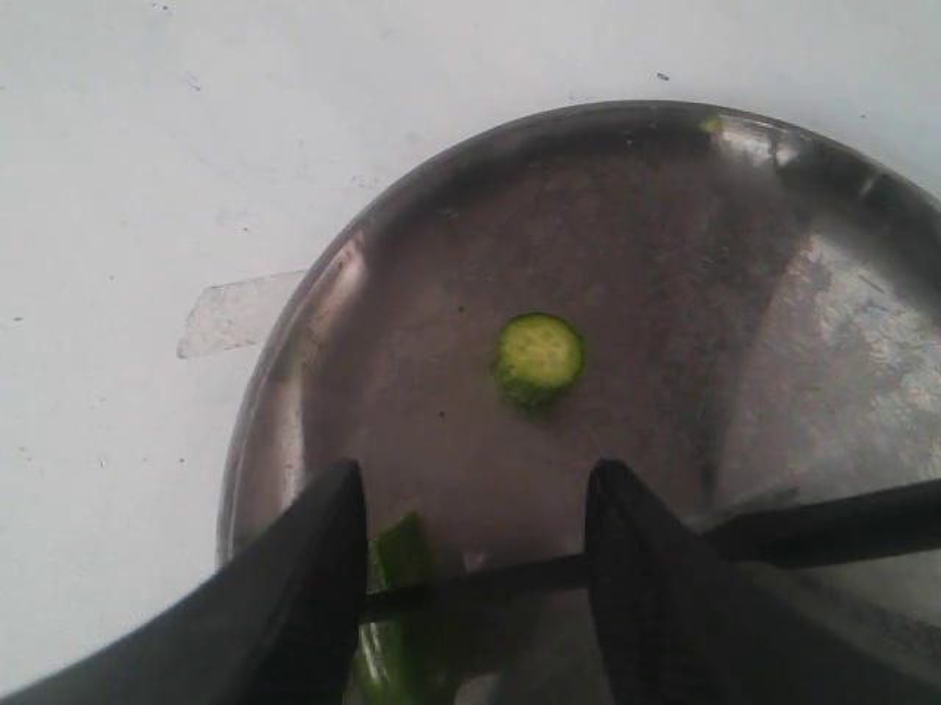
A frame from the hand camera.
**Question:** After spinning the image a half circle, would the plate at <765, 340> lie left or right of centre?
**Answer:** left

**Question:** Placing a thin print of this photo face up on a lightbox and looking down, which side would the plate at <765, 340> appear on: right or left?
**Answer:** right

